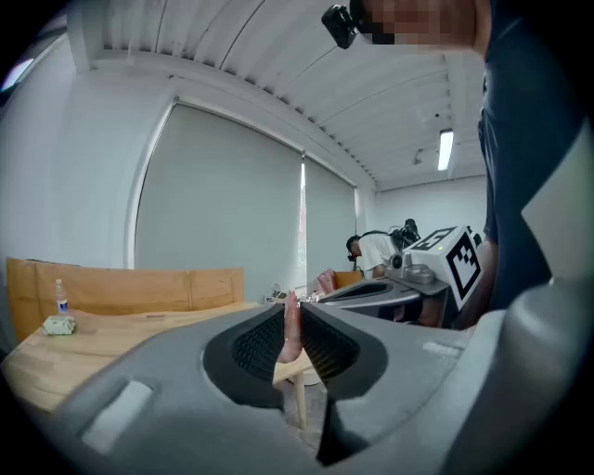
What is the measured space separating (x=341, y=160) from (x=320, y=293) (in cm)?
238.2

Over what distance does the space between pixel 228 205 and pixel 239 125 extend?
0.992 metres

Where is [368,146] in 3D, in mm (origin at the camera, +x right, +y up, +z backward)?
(1345, 1672, -2165)

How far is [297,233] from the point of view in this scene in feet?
6.207

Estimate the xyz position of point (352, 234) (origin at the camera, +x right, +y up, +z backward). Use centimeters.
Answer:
(126.4, 4.2, -303.9)

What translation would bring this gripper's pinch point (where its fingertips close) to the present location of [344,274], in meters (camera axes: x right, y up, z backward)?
(0.635, -0.453, -1.658)

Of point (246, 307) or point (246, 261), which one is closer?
point (246, 307)

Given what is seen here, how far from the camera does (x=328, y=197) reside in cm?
241.9

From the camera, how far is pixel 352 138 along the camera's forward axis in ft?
6.676

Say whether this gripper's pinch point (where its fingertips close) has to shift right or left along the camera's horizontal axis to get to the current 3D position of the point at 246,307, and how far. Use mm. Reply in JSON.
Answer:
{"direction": "left", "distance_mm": 370}

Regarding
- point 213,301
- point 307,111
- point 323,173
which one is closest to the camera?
point 213,301

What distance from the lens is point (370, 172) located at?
123.08 inches

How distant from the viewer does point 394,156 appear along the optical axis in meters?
2.313

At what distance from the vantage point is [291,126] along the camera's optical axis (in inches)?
63.50

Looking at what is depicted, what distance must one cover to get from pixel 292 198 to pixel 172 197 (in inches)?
53.90

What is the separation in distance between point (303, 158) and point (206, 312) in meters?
2.250

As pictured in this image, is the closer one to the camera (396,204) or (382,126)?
(382,126)

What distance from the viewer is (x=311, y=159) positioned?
2.096m

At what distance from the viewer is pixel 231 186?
1281 mm

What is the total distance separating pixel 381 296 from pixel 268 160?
71.76 inches

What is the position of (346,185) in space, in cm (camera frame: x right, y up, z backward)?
(113.7, 115.5, -296.1)

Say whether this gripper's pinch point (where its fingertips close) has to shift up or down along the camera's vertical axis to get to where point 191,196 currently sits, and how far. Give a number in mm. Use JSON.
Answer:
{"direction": "up", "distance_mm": 398}

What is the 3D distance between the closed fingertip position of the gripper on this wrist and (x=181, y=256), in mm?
1268

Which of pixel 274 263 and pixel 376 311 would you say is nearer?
pixel 376 311

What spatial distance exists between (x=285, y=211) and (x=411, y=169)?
3.298 meters

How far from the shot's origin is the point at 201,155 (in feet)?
3.495

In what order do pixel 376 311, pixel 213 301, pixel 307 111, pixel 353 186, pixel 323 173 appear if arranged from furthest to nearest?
pixel 353 186, pixel 323 173, pixel 307 111, pixel 213 301, pixel 376 311
